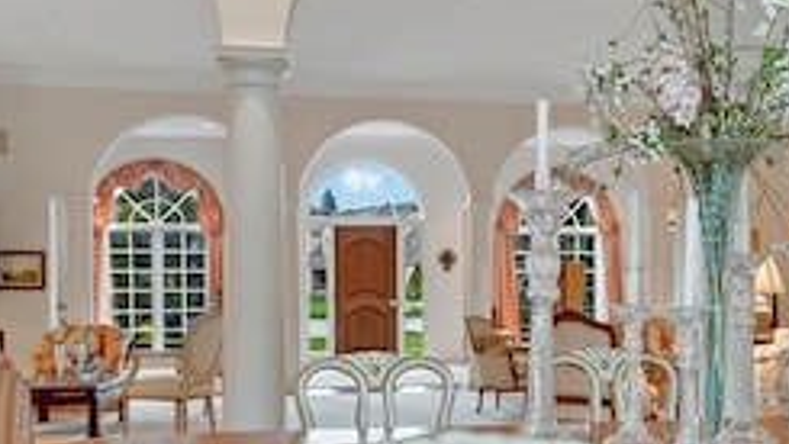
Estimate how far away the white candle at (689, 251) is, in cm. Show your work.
Endpoints: (694, 196), (690, 307)
Actual size ≈ 22.6 cm
Apparent size = √((694 − 690)² + (307 − 196)²) = 111 px
Focal length ≈ 1040 px
Distance = focal length × actual size / apparent size = 1040 × 22.6 / 111 = 211.7 cm
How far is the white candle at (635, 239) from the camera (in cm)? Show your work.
Endpoints: (636, 187), (633, 304)
Actual size ≈ 27.4 cm
Apparent size = √((636 − 633)² + (304 − 187)²) = 117 px
Distance = focal length × actual size / apparent size = 1040 × 27.4 / 117 = 243.6 cm
